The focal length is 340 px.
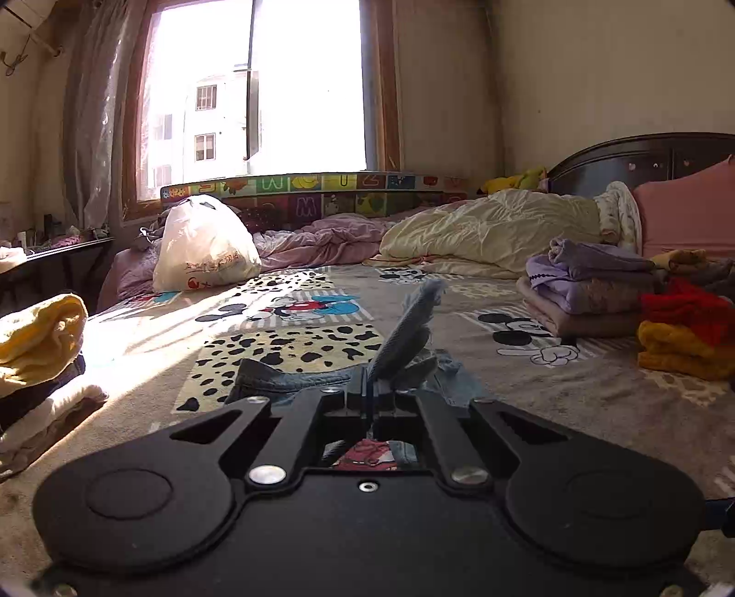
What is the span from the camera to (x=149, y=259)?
112.4cm

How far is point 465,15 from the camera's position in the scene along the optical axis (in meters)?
1.651

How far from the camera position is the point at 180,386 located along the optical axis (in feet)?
1.305

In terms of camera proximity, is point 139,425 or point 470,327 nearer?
point 139,425

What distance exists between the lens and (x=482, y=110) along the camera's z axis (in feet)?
6.042

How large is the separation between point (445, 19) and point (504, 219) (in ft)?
5.374

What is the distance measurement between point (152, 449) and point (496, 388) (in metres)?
0.392

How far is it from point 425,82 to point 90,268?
2.195 meters

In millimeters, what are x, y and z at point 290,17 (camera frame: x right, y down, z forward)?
(-469, -1664, 1504)

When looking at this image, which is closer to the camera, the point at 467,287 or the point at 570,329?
the point at 570,329

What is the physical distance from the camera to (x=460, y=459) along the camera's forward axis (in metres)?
0.062

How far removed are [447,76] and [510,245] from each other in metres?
1.413

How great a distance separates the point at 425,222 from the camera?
1233 mm

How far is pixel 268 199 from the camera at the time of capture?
163.2 cm

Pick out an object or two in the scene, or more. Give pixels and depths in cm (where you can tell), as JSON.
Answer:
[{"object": "jeans", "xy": [404, 331]}, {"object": "headboard", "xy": [643, 156], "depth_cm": 94.7}, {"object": "white plastic bag", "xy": [202, 248], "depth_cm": 103.4}]

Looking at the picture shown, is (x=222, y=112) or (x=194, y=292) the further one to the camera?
(x=222, y=112)

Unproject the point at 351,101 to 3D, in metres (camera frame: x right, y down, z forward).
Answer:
(-0.099, -1.117, 1.747)

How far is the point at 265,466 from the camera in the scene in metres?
0.062
